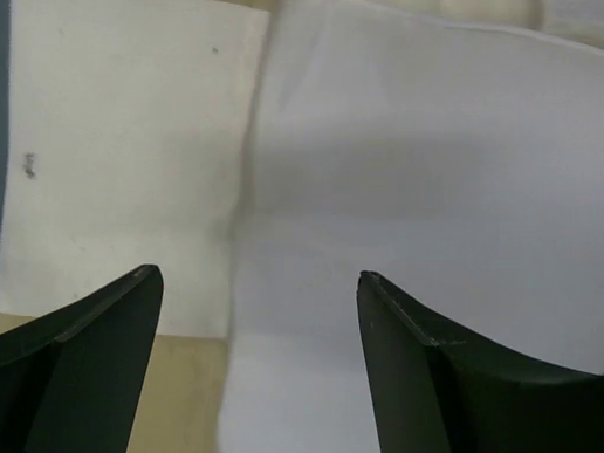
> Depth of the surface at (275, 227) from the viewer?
Roughly 0.206 metres
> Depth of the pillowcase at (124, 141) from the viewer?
Roughly 0.187 metres
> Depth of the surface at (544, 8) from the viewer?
Roughly 0.239 metres
